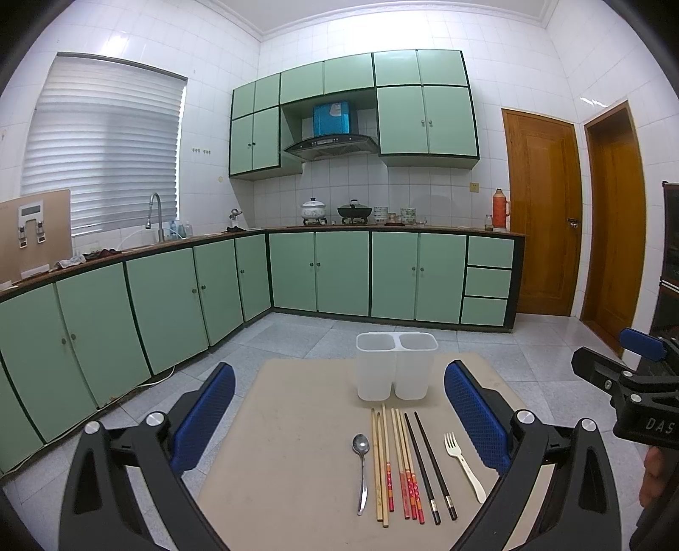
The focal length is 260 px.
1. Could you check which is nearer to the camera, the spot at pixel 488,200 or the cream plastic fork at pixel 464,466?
The cream plastic fork at pixel 464,466 is nearer the lens.
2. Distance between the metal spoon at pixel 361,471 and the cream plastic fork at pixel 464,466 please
About 159 mm apart.
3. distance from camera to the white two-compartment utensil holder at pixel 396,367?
Around 448 mm.
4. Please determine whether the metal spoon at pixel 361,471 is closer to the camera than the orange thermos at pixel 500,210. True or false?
True
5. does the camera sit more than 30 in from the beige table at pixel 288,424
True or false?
False
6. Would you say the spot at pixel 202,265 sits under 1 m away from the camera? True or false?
False
